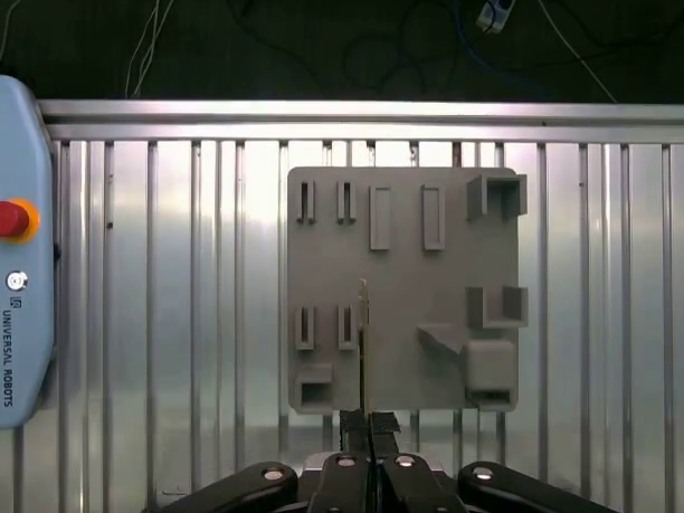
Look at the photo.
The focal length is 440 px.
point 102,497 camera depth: 389 mm
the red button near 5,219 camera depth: 342 mm
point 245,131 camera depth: 405 mm
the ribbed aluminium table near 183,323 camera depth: 397 mm
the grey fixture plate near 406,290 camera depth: 397 mm
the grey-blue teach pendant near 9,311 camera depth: 358 mm
